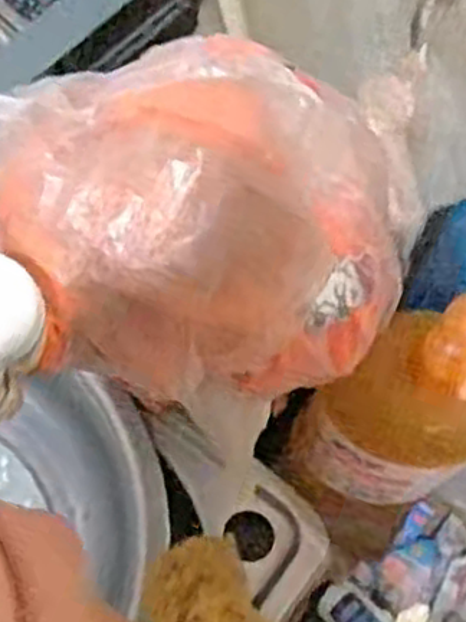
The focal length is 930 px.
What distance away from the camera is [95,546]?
2.122 ft

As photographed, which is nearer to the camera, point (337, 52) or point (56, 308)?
point (56, 308)

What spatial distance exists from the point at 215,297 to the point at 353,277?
89 millimetres

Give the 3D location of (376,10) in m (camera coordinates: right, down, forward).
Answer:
(0.094, -0.199, 0.632)

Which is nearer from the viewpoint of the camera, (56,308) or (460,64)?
(56,308)

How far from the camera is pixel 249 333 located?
0.315 metres

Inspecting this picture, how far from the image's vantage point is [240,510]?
0.585m

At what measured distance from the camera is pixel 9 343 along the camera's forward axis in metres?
0.263

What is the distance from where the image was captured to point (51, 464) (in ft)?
2.180

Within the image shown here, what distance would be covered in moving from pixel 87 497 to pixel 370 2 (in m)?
0.388

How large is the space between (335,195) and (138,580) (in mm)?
304

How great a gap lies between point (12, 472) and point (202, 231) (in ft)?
1.442

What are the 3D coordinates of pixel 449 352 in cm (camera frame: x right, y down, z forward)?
(11.5, 2.2, 51.8)

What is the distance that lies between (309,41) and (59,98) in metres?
0.424

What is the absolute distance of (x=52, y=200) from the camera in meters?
0.283

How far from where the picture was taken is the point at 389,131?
54.3 centimetres

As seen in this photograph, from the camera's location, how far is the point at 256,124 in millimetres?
296

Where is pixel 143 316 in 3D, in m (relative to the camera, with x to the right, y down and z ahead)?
(-0.028, 0.002, 0.290)

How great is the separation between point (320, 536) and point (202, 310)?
32.1cm

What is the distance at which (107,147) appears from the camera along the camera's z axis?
28.9 centimetres
